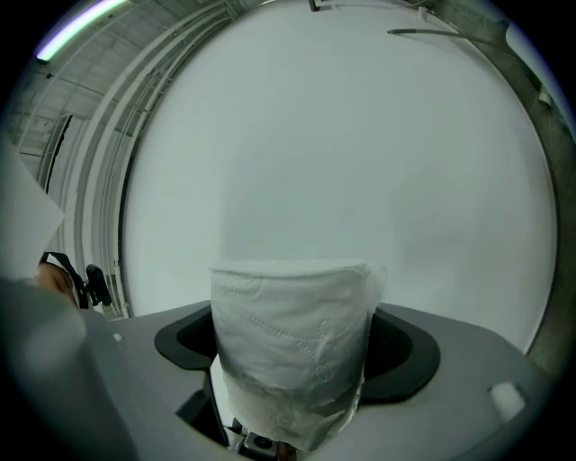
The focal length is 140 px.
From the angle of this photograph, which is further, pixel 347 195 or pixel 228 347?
pixel 347 195

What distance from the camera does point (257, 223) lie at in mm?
223

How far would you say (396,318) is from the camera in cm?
4.6

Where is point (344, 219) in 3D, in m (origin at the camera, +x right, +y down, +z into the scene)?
(0.080, -0.018, 0.188)

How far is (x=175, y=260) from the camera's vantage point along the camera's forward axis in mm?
279

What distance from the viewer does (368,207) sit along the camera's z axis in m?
0.18

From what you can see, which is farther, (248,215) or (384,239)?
(248,215)

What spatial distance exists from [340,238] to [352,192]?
0.07 meters

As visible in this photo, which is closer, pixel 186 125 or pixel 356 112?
pixel 356 112

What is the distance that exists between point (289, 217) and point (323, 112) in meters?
0.19

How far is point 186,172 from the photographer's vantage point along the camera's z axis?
272 millimetres

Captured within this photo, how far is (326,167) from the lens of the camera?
0.626 feet

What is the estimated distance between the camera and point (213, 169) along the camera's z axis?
9.75 inches

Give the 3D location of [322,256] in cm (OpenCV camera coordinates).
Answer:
(5.0, 3.7, 19.7)

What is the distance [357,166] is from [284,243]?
162 mm

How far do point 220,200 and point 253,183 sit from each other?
7.8cm

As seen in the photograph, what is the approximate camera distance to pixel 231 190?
236 millimetres
